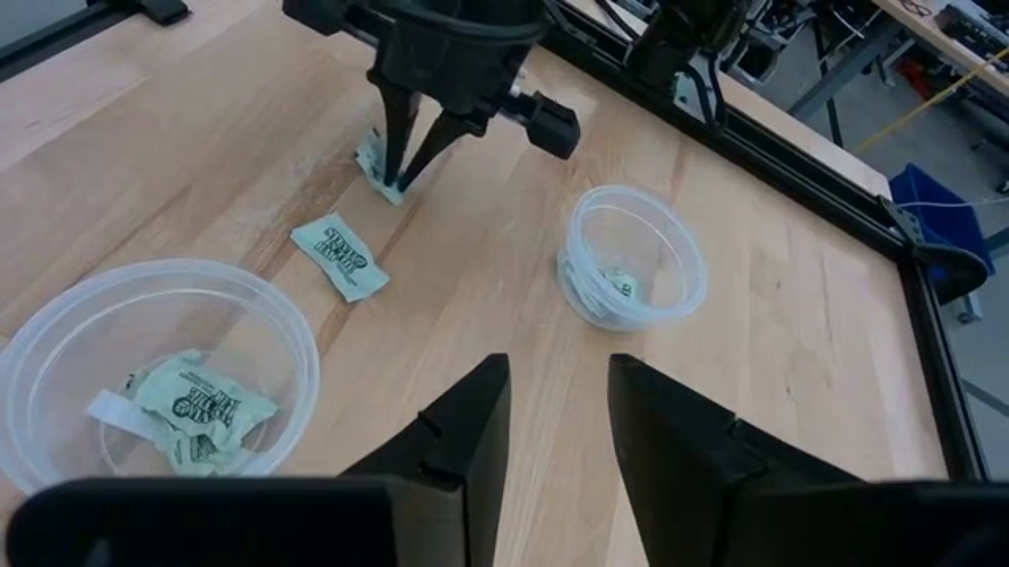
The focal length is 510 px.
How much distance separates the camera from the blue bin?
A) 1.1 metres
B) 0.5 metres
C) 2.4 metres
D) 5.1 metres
C)
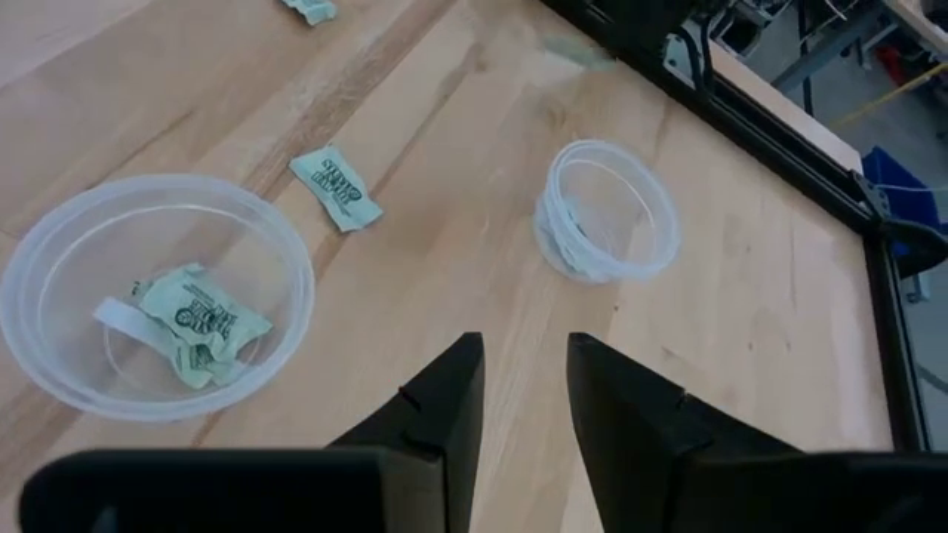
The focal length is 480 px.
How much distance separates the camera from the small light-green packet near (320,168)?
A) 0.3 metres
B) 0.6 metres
A)
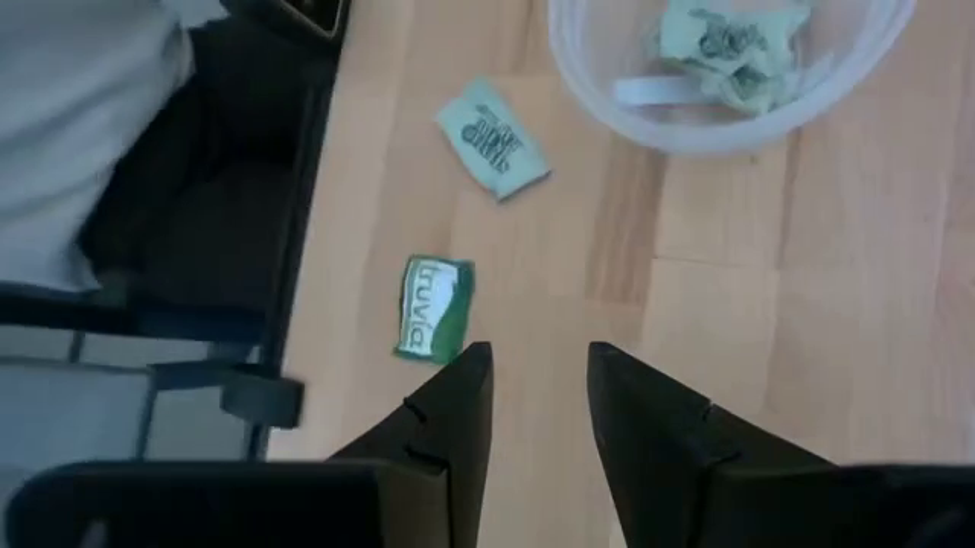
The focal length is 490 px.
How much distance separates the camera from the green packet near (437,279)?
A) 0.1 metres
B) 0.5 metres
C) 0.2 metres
C)
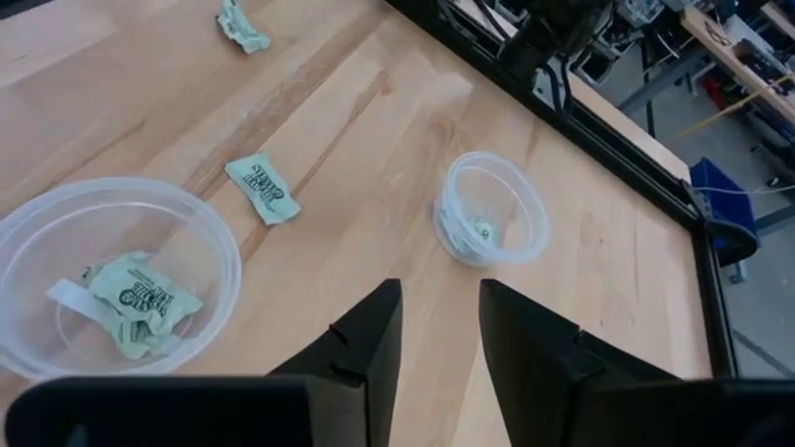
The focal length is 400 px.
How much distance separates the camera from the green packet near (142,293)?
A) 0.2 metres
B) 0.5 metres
A)
